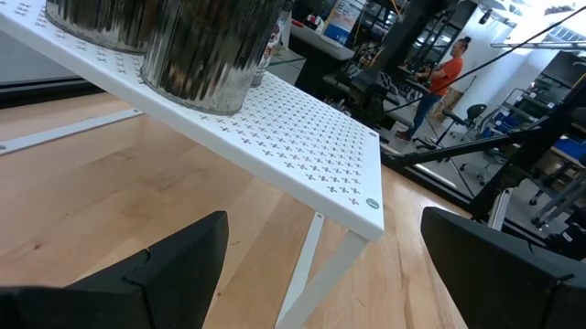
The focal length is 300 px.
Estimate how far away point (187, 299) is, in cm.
7.6
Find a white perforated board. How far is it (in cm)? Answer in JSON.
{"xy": [304, 147], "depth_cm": 23.2}
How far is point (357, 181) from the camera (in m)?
0.223
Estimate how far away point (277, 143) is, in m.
0.217
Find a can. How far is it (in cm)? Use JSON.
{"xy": [212, 32], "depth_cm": 17.8}
